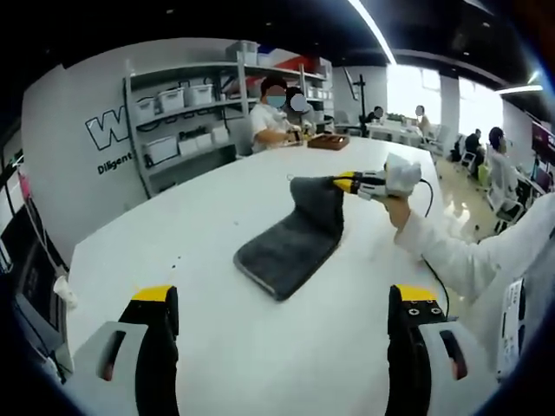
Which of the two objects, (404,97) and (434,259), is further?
(404,97)

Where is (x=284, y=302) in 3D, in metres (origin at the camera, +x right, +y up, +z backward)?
(0.005, -0.176, -0.313)

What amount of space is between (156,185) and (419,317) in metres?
2.759

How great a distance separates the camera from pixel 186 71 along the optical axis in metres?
1.623

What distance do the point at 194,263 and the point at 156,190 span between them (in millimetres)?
2338

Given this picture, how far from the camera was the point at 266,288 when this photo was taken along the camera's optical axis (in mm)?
336

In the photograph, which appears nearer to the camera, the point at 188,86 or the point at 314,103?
the point at 188,86

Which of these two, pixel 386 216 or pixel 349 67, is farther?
pixel 349 67

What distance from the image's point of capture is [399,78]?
3759 mm

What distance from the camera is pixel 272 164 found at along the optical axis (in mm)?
1029

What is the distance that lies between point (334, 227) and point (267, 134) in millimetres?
1094

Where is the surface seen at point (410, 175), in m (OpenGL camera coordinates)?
(0.241, 0.060, -0.277)

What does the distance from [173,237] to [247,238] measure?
0.253m

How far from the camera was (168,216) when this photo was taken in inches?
24.57

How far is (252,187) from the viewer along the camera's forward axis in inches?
30.38

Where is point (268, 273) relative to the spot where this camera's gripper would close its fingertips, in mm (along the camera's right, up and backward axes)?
(-24, -86, -241)

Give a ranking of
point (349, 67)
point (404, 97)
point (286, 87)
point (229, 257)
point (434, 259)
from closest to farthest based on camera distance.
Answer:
point (434, 259)
point (229, 257)
point (286, 87)
point (404, 97)
point (349, 67)

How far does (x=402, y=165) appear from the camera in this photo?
28.7 cm

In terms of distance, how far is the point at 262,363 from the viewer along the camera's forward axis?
0.683 feet

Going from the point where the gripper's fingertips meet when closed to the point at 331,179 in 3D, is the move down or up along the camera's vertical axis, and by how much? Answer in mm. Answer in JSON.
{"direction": "up", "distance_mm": 117}

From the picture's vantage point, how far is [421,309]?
0.234ft

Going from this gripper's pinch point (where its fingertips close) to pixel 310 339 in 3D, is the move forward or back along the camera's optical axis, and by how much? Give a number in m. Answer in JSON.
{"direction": "forward", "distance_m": 0.117}

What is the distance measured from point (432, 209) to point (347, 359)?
595 millimetres

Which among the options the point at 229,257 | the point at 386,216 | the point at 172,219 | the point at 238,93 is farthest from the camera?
the point at 238,93

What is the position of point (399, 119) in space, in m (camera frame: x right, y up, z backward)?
(2.512, 1.890, -2.980)

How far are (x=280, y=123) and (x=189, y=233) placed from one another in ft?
4.270

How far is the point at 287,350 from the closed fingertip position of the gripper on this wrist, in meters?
0.204
